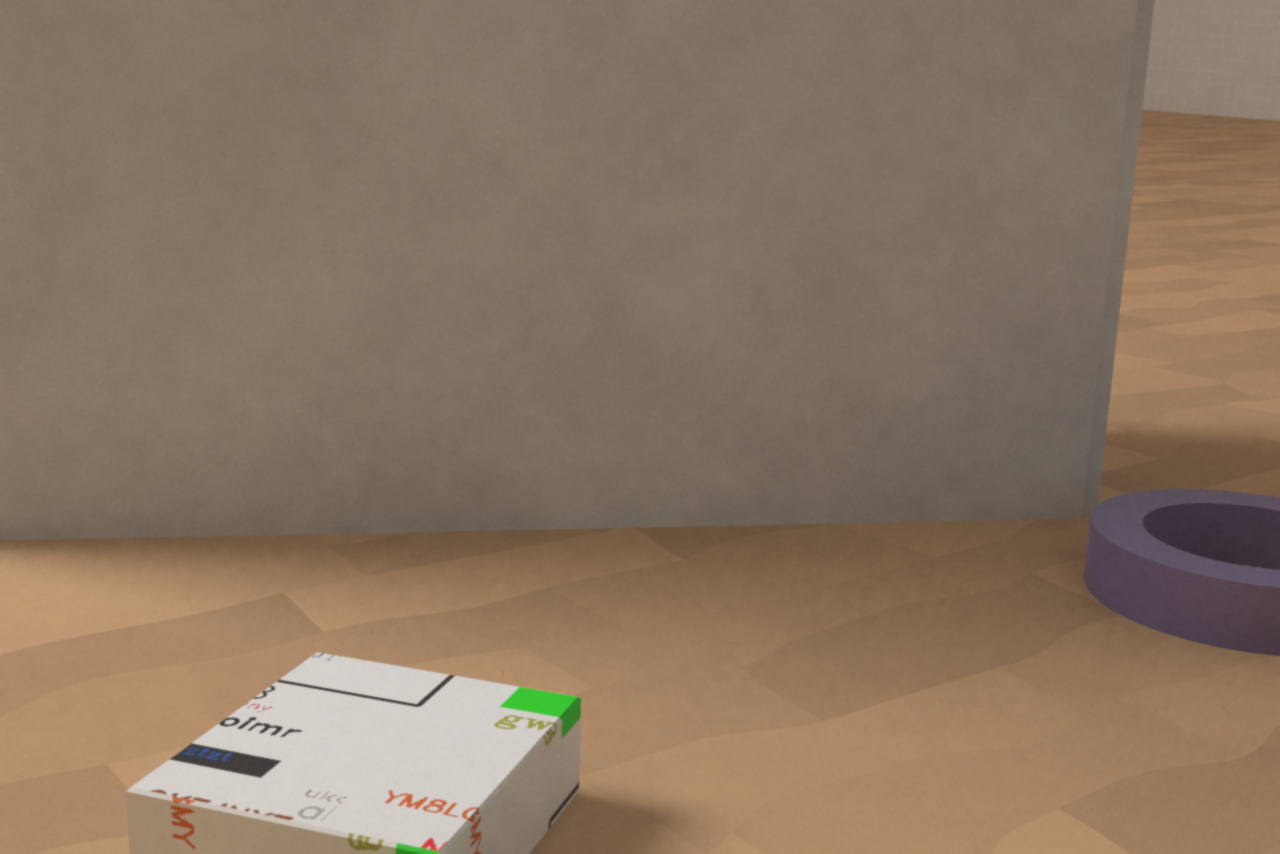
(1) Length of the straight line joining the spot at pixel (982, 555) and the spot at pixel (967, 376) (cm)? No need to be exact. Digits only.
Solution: 8
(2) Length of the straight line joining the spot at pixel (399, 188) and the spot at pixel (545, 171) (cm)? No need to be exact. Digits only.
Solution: 5
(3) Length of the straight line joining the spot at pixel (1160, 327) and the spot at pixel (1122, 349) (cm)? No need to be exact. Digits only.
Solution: 10
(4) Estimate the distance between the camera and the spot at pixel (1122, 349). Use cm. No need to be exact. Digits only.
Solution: 101
